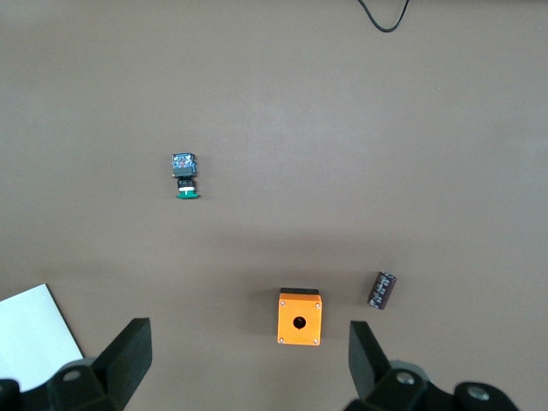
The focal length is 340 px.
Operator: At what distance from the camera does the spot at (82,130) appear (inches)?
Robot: 24.6 in
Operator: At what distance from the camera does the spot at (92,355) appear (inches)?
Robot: 26.2 in
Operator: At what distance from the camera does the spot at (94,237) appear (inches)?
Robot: 25.3 in
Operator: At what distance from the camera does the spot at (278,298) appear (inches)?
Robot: 24.9 in
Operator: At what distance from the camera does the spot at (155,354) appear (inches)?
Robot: 25.9 in
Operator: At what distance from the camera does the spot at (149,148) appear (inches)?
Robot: 24.4 in
